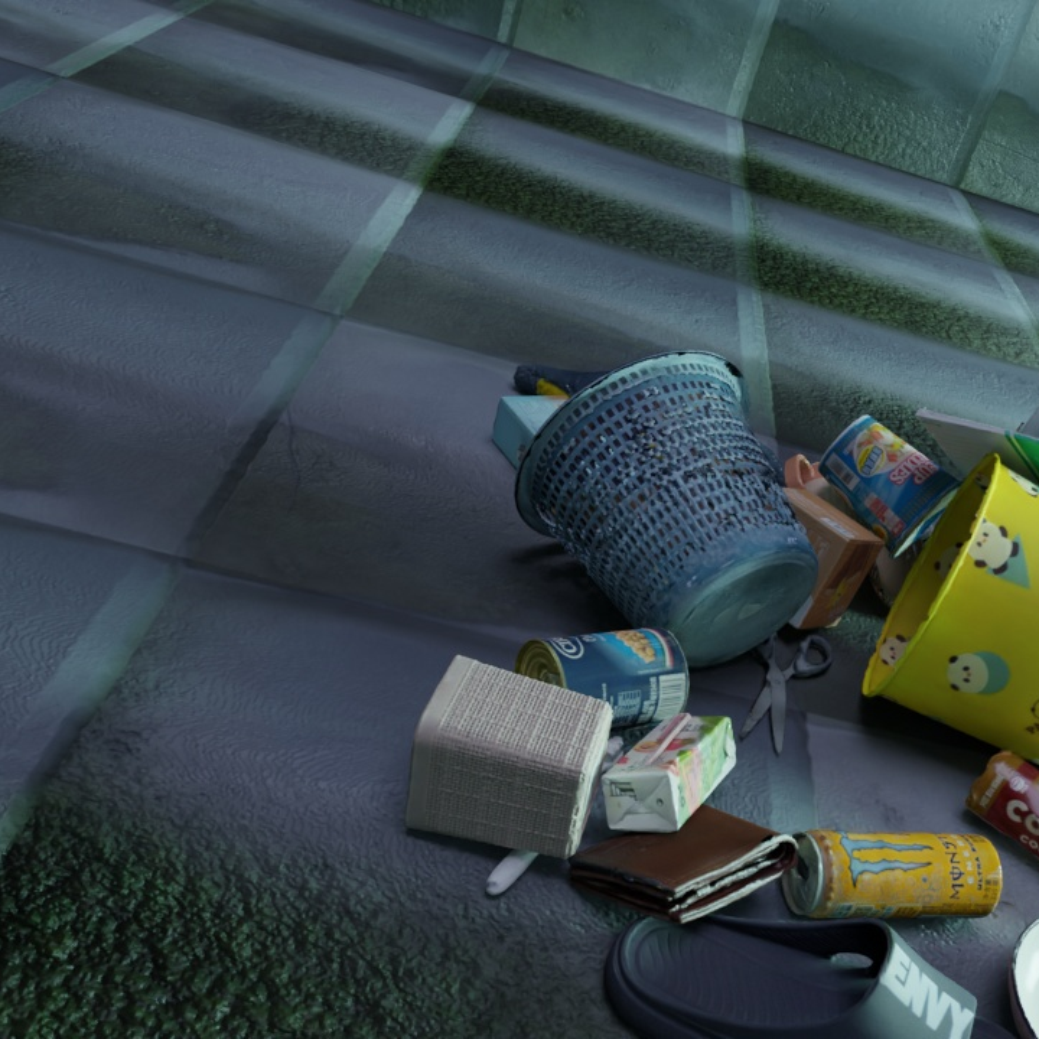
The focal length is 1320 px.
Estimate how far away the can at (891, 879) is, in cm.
90.9
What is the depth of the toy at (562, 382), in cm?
136.0
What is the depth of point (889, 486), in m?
1.17
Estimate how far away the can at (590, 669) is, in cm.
97.7
